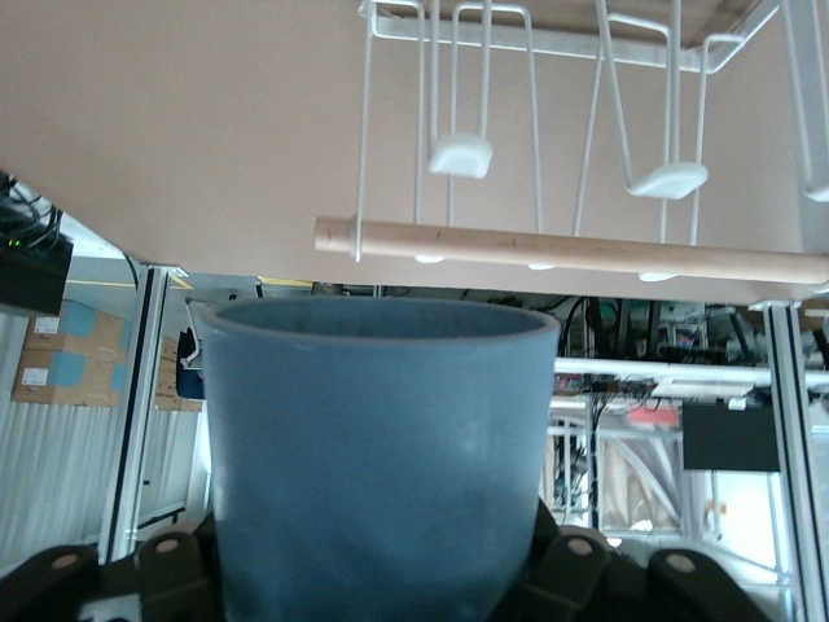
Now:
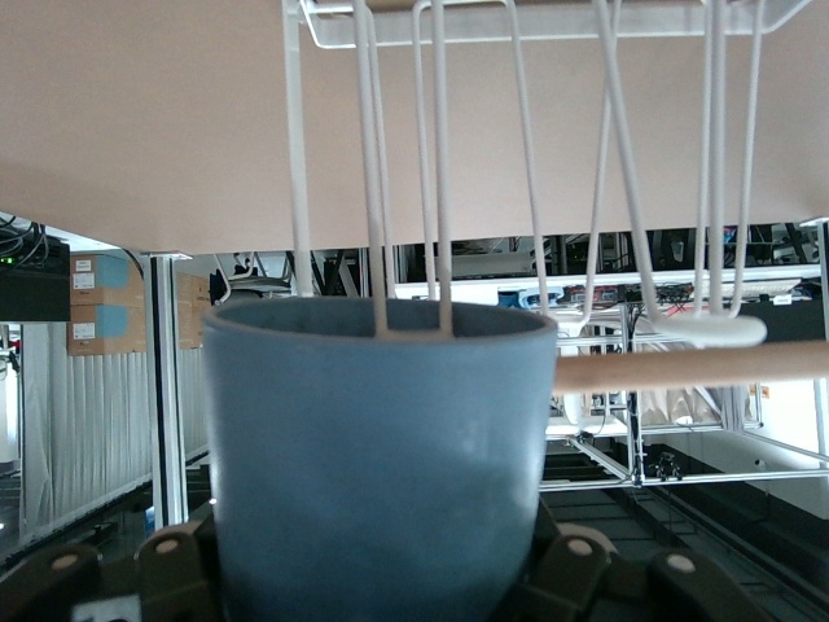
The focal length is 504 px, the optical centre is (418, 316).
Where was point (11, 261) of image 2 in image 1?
[18, 244]
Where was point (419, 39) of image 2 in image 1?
[456, 40]
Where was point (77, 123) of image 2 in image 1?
[145, 92]
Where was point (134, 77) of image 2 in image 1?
[213, 50]
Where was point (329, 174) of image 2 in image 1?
[345, 184]
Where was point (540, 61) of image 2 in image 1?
[542, 83]
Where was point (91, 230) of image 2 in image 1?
[104, 225]
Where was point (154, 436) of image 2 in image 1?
[117, 447]
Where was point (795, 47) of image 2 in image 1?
[735, 100]
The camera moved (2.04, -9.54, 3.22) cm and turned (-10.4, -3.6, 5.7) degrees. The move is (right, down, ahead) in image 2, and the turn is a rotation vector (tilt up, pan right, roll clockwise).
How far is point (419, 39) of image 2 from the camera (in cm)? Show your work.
Same point in image 1: (456, 40)
Lens distortion: small
With the camera's turn undone = (456, 40) rotated by (10.4, 3.6, -5.7) degrees = (459, -100)
Shift in y = -100 − 39 = -139 px
Pixels from centre = -100 − 316 = -416 px
Depth = (focal length × move down − pixels from centre × move ahead) ÷ shift = (504 × (-9.54) − (-416) × 3.22) ÷ (-139) = (-4808.16 − (-1339.52)) ÷ (-139) = -3468.64 ÷ (-139) = 25.0 cm
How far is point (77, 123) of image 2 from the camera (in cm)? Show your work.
Same point in image 1: (145, 92)
Lens distortion: small
With the camera's turn undone = (145, 92) rotated by (10.4, 3.6, -5.7) degrees = (134, 12)
Shift in y = 12 − 123 = -111 px
Pixels from centre = 12 − 316 = -304 px
Depth = (focal length × move down − pixels from centre × move ahead) ÷ shift = (504 × (-9.54) − (-304) × 3.22) ÷ (-111) = (-4808.16 − (-978.88)) ÷ (-111) = -3829.28 ÷ (-111) = 34.5 cm
